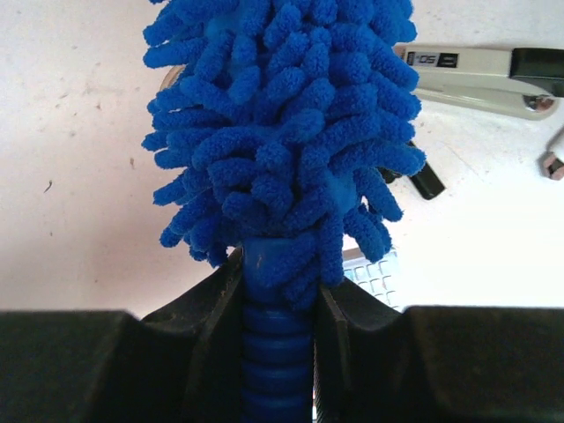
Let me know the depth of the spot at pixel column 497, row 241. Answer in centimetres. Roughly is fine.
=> About 31 centimetres from the camera.
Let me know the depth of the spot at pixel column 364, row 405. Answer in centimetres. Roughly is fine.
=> About 6 centimetres from the camera.
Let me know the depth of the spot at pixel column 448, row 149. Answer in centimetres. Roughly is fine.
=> About 31 centimetres from the camera.
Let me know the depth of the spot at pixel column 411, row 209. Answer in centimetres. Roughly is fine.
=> About 31 centimetres from the camera.
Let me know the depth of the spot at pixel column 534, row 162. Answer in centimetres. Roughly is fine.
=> About 31 centimetres from the camera.
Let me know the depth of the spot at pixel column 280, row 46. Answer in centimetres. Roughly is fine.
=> About 10 centimetres from the camera.
